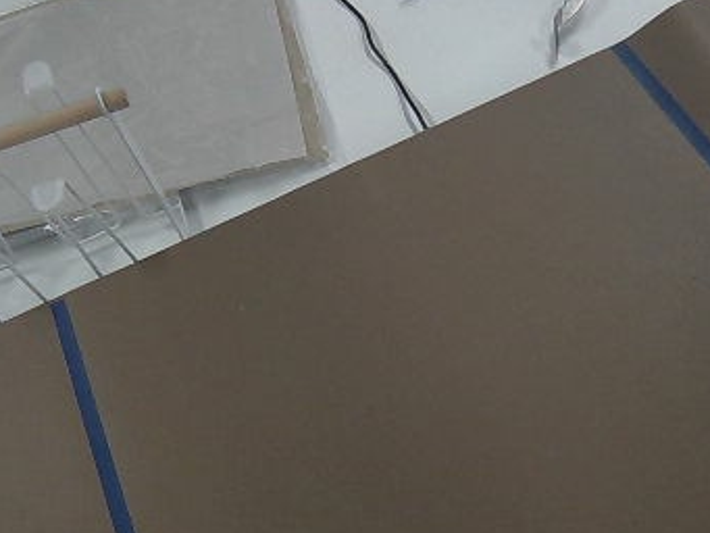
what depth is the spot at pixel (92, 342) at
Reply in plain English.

I'd say 59.5 centimeters.

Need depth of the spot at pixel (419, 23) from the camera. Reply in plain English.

Approximately 83.3 centimeters.

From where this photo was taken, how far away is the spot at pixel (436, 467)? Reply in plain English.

51.3 centimeters from the camera.

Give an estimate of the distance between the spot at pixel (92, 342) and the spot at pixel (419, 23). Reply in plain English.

approx 40.8 centimeters

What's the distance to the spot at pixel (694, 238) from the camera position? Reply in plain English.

55.9 centimeters.

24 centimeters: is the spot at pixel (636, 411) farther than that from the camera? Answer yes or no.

Yes.

